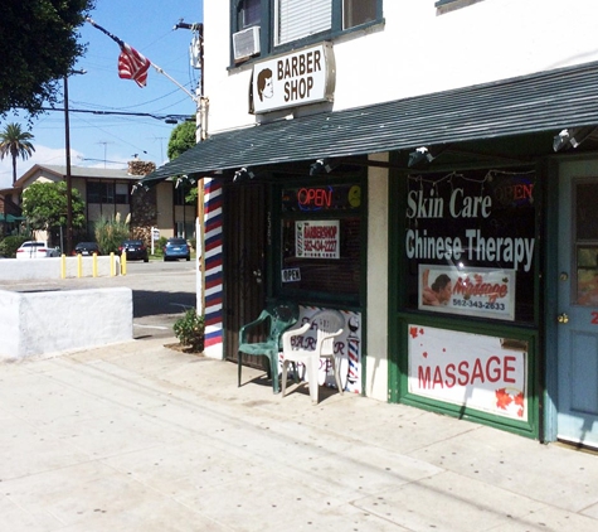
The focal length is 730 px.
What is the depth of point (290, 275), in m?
8.547
